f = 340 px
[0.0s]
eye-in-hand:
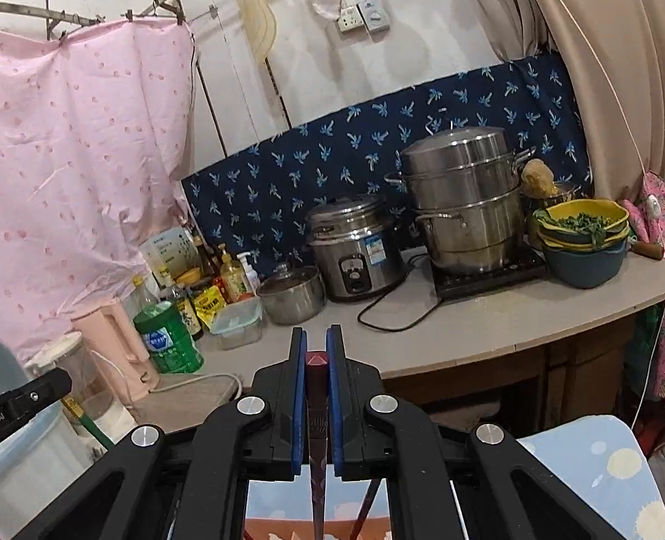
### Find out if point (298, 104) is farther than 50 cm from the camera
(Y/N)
Y

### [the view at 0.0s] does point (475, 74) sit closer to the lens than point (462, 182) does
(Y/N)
N

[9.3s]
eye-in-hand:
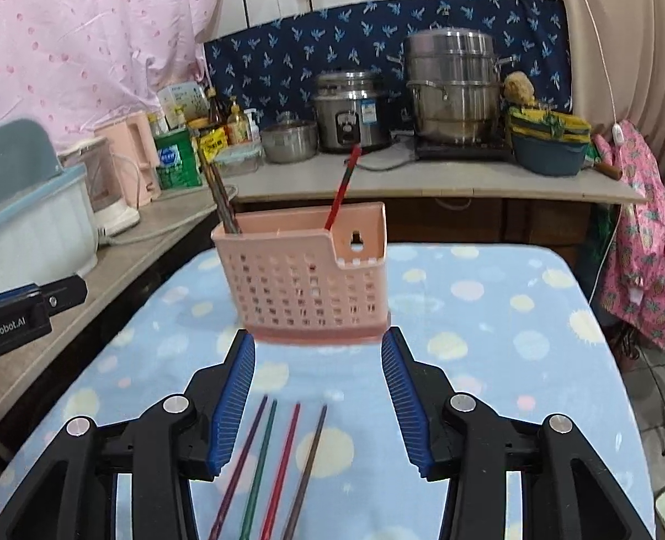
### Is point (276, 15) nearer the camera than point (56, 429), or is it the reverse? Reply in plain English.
I'd say point (56, 429).

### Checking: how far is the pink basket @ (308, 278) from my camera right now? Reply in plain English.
Depth: 35.5 cm.

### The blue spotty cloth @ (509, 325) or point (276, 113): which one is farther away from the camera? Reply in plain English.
point (276, 113)

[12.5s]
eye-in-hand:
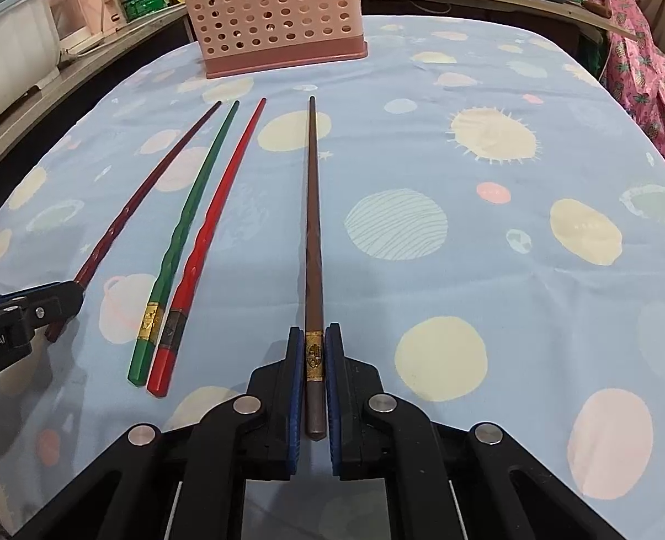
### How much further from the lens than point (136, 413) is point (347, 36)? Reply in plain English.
Roughly 16.9 cm.

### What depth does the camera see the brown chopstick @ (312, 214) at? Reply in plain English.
That's 16.8 cm.

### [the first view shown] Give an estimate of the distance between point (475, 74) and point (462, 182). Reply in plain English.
They're about 49.6 cm apart.

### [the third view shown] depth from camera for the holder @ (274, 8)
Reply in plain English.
26.0 cm.

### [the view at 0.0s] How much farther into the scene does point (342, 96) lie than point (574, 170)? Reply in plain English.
About 28.0 cm.

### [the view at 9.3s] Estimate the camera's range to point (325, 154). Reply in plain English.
That's 106.1 cm.

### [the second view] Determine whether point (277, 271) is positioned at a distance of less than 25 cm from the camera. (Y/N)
N

